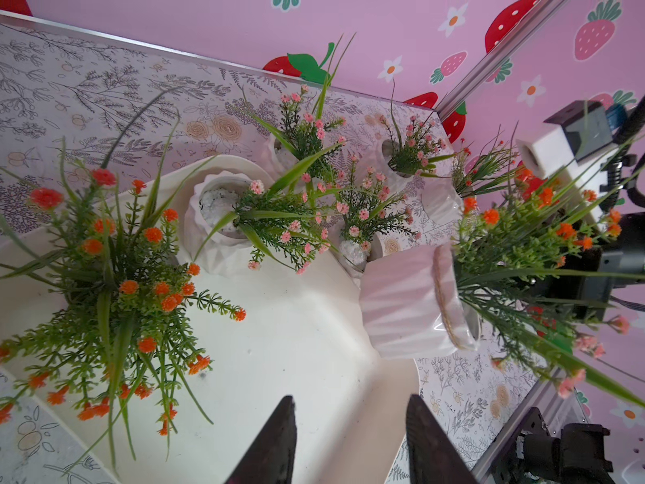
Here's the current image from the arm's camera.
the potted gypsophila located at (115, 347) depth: 16 centimetres
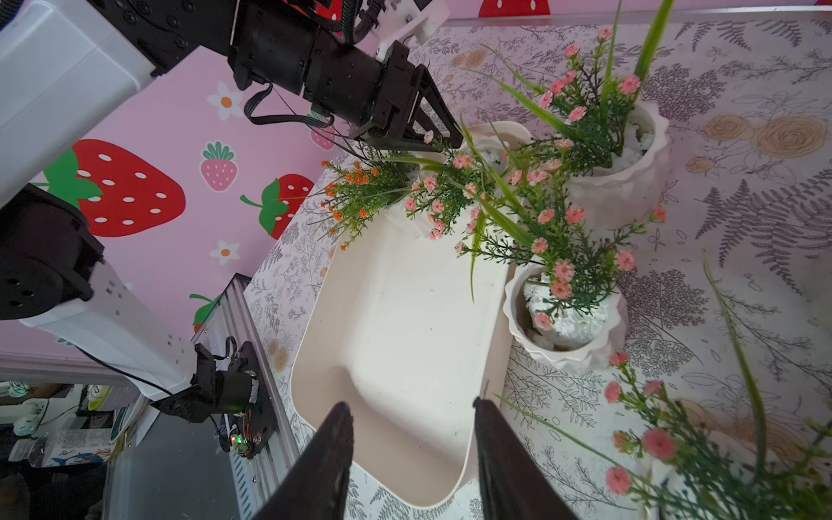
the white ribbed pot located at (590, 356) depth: 22 centimetres
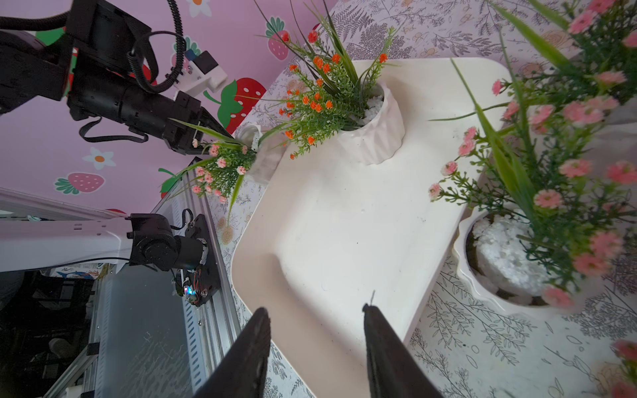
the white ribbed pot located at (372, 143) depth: 30 centimetres
